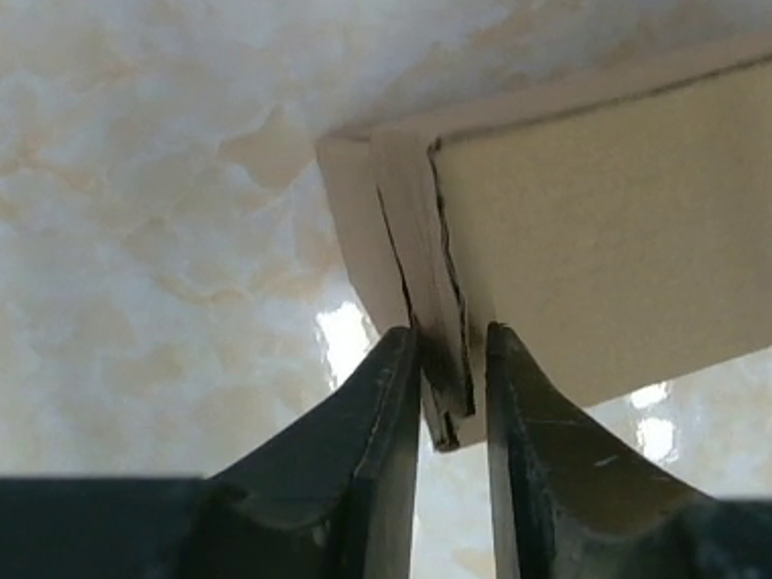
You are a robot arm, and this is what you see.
Please estimate how far the cardboard at (x=671, y=214) lies ahead of the gripper tips along its pointing axis. No need to be exact. Write numbers in words.
Answer:
twenty-five millimetres
The cardboard at (x=671, y=214) left of the gripper? (yes/no)
Answer:
no
